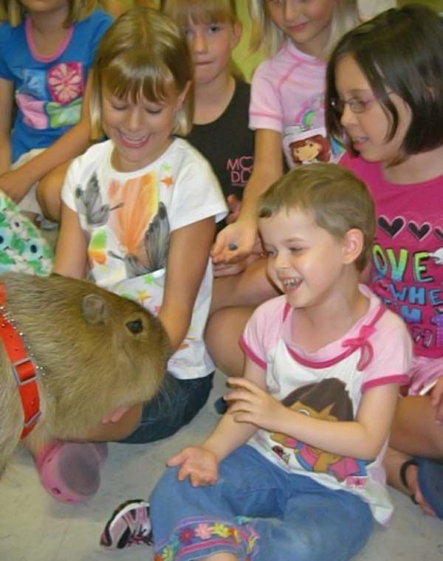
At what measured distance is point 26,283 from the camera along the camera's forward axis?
1460mm

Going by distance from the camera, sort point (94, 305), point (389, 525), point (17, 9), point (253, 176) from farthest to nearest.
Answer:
point (17, 9)
point (253, 176)
point (389, 525)
point (94, 305)

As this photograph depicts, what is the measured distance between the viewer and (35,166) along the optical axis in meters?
2.65

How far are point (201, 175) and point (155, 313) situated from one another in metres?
0.34

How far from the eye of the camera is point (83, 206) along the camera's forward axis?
1.93 metres

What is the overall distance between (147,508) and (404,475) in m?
0.58

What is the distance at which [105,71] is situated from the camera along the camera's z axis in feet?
5.96

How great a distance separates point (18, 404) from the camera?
133 centimetres

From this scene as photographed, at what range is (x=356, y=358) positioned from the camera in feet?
5.01

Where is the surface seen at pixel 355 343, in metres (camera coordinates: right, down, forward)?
(0.26, 0.12, 1.52)

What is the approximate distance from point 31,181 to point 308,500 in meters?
1.56

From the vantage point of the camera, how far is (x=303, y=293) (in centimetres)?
149

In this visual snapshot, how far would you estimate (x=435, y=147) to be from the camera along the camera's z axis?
1.71 m

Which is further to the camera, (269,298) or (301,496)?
(269,298)

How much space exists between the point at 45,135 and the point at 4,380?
5.40 feet

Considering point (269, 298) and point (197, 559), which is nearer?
point (197, 559)

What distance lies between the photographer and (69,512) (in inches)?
70.2

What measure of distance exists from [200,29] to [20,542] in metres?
1.41

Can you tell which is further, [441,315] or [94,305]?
[441,315]

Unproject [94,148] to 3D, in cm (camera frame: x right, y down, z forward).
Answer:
(-32, -33, 199)

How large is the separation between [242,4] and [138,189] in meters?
3.07

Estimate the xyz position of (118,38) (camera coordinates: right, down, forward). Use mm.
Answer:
(-236, -555, 1819)

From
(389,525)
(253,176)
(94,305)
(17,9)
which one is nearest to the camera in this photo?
(94,305)
